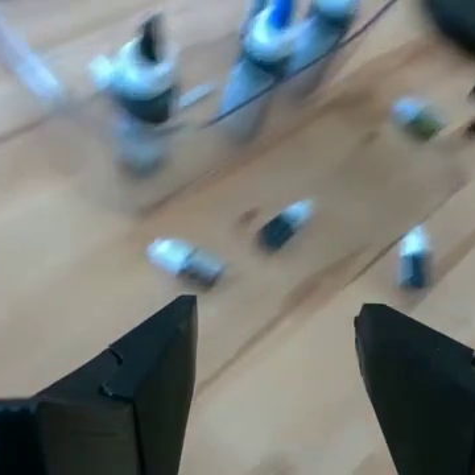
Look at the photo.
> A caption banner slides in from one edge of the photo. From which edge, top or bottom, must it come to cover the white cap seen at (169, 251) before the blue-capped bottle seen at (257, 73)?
bottom
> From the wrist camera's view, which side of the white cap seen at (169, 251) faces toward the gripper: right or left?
right
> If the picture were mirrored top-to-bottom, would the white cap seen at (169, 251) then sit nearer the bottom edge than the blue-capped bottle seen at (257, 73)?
no
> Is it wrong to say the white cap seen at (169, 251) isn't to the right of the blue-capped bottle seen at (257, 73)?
no
